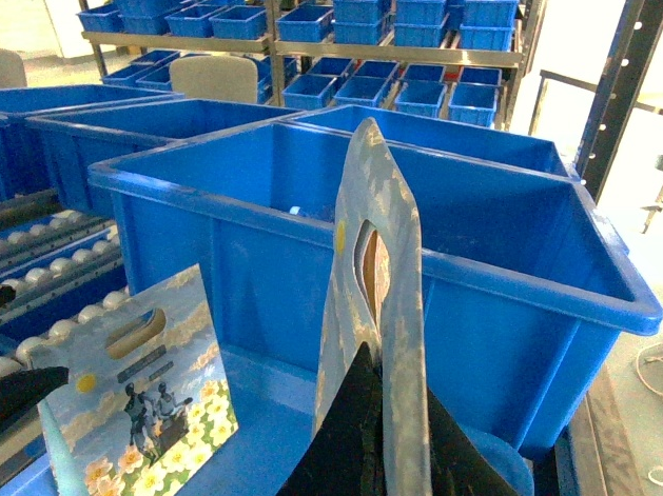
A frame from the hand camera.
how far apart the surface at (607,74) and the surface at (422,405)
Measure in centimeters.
75 centimeters
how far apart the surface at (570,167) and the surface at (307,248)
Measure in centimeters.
54 centimeters
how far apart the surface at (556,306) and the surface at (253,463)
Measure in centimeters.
26 centimeters
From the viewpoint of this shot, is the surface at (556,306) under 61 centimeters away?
yes
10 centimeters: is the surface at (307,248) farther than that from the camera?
yes
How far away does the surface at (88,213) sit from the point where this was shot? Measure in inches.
32 inches
